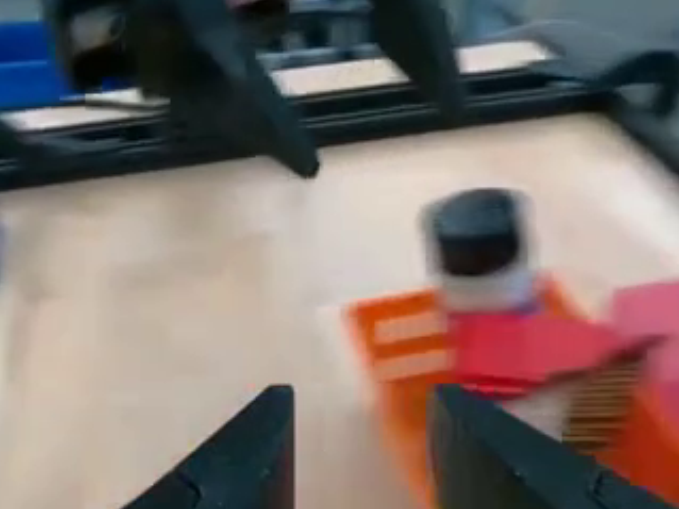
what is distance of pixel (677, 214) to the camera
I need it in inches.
Approximately 20.2in.

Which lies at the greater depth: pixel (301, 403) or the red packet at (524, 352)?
Pixel (301, 403).

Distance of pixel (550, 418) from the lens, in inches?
Approximately 10.0in.

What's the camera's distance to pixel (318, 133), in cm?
Approximately 60.6cm.

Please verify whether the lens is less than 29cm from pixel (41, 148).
No.

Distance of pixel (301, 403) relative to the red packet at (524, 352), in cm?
Approximately 13.8cm.

